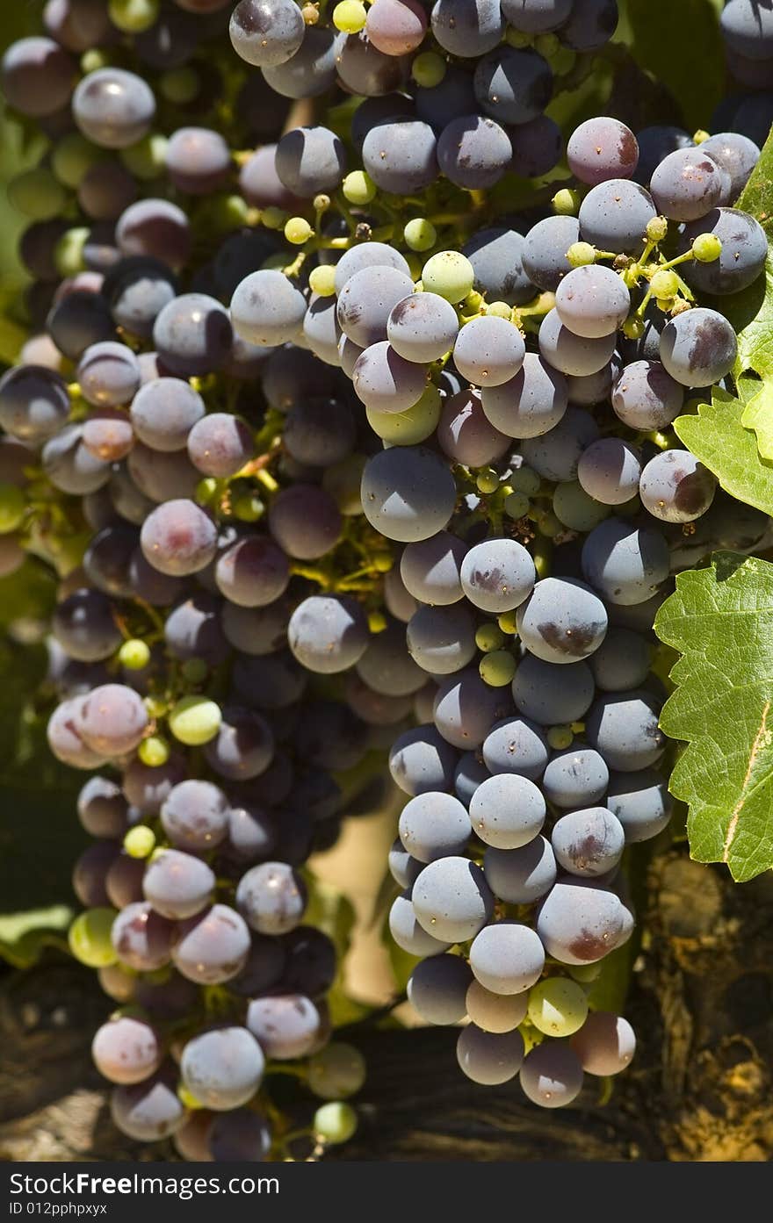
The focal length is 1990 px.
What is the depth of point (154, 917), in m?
0.363
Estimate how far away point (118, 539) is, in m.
0.372
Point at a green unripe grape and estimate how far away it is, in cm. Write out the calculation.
Location: (408, 420)
Opposite edges: (376, 433), (440, 406)
Size in pixels = sqrt((440 - 376)^2 + (433 - 406)^2) = 69 px
Real size ≈ 1.1 cm
Distance = focal length * real size / size in pixels = 1990 * 1.1 / 69 = 31.7 cm
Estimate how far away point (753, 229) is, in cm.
30.7
